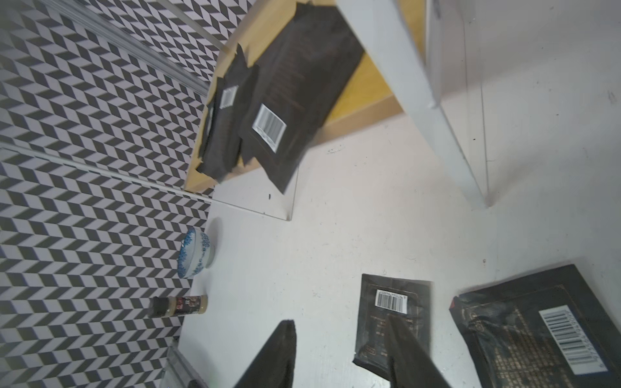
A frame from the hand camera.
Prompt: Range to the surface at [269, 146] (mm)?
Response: 119

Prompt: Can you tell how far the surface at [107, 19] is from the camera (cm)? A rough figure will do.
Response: 54

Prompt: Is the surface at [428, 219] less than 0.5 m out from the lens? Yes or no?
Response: yes

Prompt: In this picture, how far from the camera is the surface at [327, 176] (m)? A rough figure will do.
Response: 0.33

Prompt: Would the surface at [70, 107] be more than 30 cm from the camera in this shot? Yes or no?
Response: yes

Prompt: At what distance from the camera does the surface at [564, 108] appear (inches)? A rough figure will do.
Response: 7

